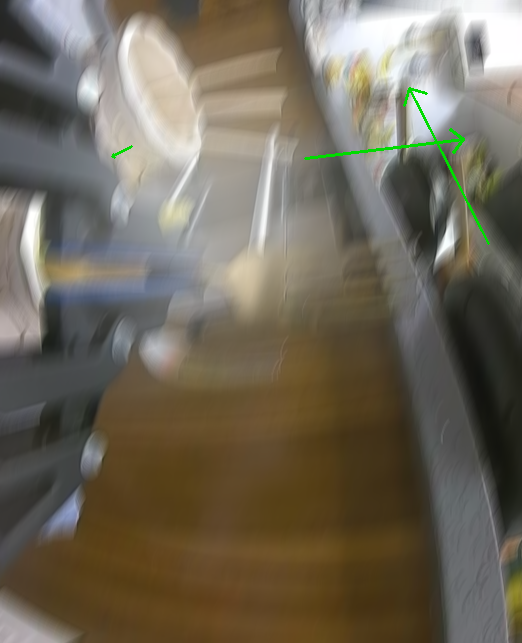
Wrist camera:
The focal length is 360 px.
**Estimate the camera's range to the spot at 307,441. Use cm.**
31.5 cm

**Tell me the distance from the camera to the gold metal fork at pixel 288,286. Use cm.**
12.4 cm

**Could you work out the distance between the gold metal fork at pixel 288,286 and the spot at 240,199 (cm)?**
60.5 cm

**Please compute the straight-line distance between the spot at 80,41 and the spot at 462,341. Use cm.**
144.0 cm

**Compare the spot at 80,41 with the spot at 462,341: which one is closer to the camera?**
the spot at 462,341

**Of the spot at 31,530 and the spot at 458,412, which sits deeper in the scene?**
the spot at 458,412

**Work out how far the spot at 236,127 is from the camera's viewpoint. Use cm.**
107.6 cm

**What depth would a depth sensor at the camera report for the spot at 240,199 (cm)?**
68.3 cm

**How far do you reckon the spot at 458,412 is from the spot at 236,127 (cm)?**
111.8 cm

